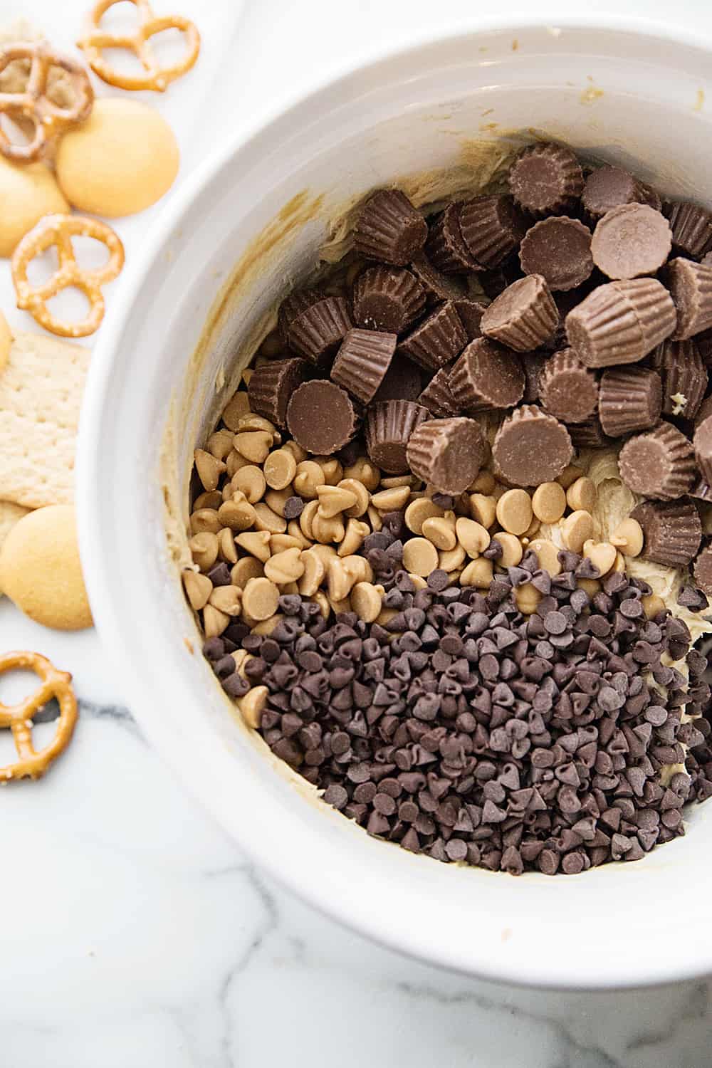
<question>How far should the jaws open to grab the mini pretzel at pixel 65,270 (cm)?</question>
<answer>3.9</answer>
